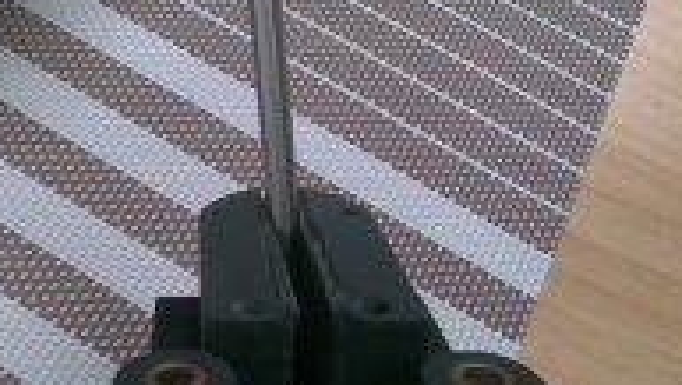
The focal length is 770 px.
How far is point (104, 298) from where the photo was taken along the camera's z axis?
139 millimetres

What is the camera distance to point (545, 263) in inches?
6.78

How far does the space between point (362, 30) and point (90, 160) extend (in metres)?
0.07

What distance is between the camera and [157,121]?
16.0cm

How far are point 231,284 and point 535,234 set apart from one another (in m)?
0.11

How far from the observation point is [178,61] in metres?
0.17

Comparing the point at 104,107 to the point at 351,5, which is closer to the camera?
the point at 104,107

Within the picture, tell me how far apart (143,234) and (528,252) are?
0.08 metres

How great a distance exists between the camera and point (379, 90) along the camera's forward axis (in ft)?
0.59

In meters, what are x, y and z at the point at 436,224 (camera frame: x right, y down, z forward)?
(0.019, 0.007, 0.169)

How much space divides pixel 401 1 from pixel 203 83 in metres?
0.06

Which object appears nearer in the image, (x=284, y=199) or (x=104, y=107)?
(x=284, y=199)

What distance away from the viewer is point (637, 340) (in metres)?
0.17

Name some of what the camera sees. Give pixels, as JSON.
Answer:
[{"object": "thin metal utensil", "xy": [259, 1]}]

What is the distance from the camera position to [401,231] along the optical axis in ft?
0.54

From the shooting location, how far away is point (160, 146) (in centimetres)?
15.7

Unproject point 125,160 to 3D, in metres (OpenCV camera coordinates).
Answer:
(-0.044, -0.007, 0.154)

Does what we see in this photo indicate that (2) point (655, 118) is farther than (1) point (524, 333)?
Yes
